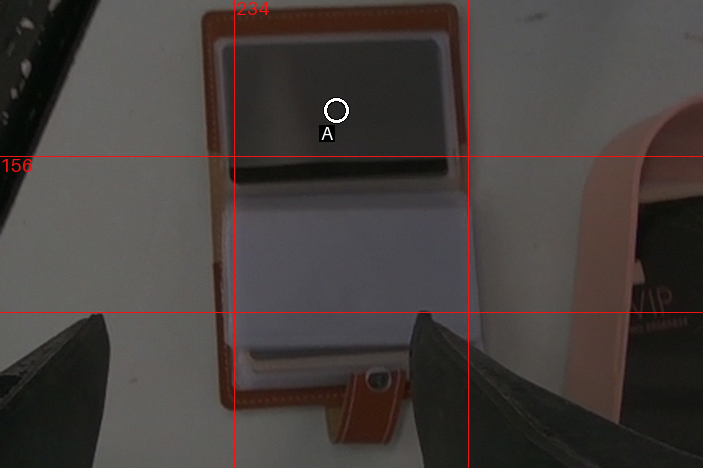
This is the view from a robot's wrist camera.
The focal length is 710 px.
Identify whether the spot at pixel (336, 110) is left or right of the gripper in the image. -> right
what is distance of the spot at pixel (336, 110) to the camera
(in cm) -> 27.3 cm
